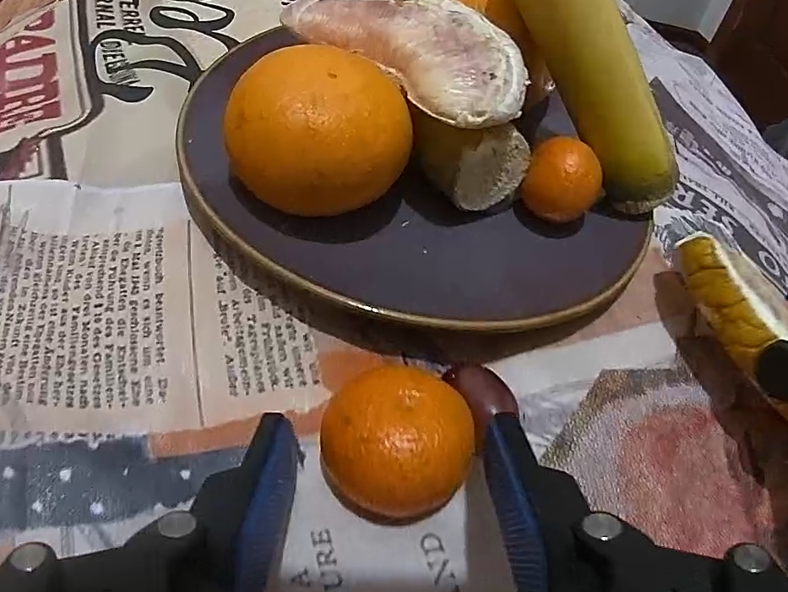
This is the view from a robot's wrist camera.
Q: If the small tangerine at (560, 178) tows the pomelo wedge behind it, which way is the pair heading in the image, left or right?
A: Right
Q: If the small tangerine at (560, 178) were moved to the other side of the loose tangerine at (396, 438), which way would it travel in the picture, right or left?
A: Left
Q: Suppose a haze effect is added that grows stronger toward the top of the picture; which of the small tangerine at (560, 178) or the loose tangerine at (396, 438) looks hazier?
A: The small tangerine
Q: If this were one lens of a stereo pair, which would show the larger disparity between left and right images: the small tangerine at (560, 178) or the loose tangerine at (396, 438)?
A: The loose tangerine
